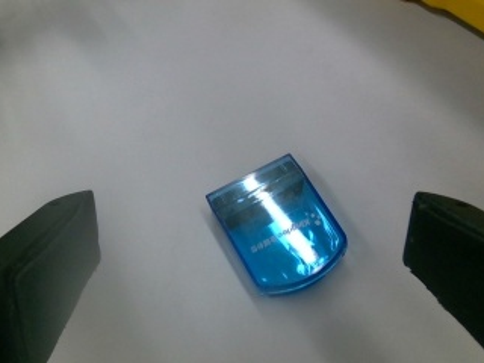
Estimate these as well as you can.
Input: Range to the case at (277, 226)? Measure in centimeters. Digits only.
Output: 15.5
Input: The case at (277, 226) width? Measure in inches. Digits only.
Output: 1.9
